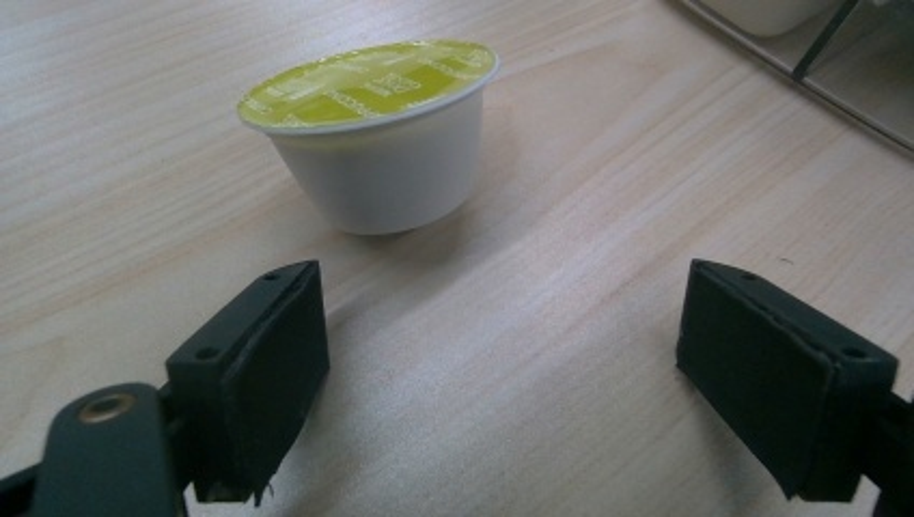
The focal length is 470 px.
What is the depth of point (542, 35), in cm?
16.1
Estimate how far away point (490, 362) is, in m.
0.107
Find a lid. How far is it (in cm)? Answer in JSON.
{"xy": [369, 87], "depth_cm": 9.0}
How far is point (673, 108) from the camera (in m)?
0.144
